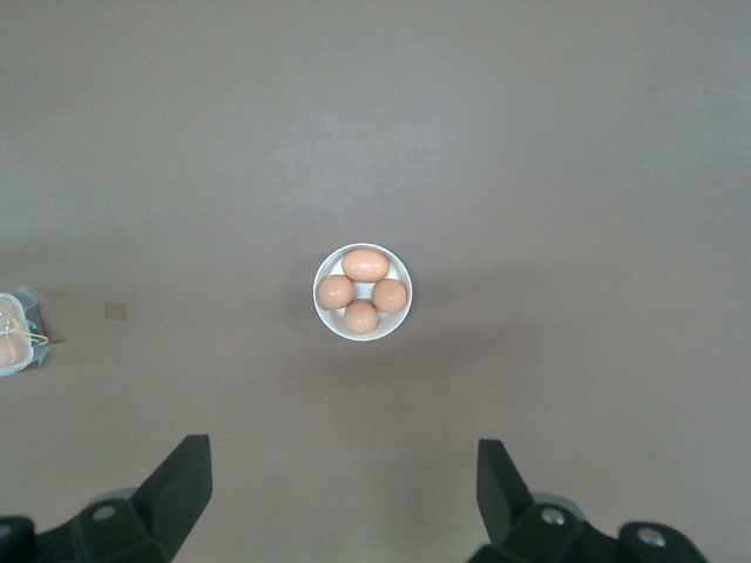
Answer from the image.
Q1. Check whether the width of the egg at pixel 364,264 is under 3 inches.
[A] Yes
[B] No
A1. [A]

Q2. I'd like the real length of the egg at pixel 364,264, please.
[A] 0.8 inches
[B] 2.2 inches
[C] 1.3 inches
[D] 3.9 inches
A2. [B]

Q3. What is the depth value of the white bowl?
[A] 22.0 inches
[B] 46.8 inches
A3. [A]

